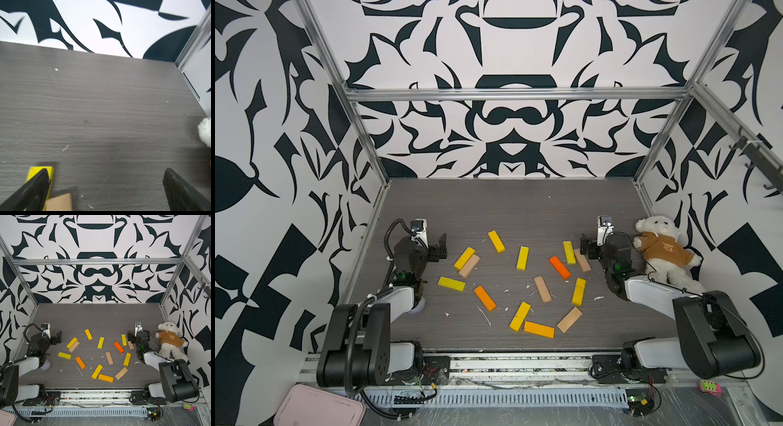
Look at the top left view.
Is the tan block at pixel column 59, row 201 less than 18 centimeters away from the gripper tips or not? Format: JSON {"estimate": true}
